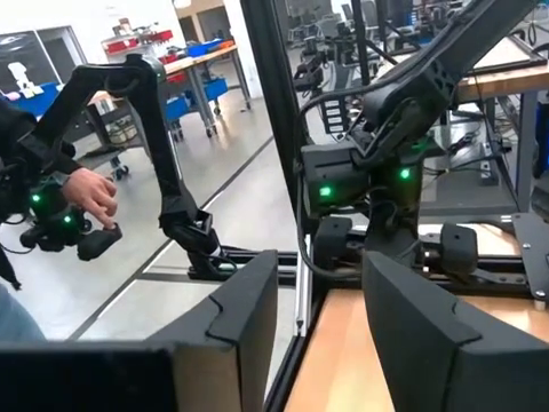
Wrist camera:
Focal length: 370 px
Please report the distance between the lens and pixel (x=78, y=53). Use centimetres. 492 centimetres
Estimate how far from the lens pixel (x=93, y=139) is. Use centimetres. 420 centimetres
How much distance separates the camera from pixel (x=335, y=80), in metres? 1.90 metres
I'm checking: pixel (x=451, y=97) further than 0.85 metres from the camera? no
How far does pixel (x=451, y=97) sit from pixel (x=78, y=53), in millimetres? 5656 millimetres
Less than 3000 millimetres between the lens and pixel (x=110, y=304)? yes
